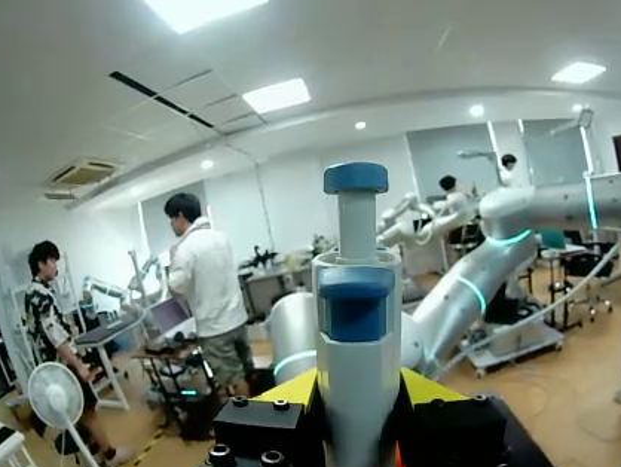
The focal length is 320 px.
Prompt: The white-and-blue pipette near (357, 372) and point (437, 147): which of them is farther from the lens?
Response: point (437, 147)

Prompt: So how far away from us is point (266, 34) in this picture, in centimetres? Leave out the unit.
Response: 186.8

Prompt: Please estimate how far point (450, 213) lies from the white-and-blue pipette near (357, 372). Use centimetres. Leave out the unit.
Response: 174.2

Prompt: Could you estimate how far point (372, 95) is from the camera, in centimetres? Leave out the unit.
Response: 351.2

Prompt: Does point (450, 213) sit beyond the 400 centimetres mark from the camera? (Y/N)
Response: N

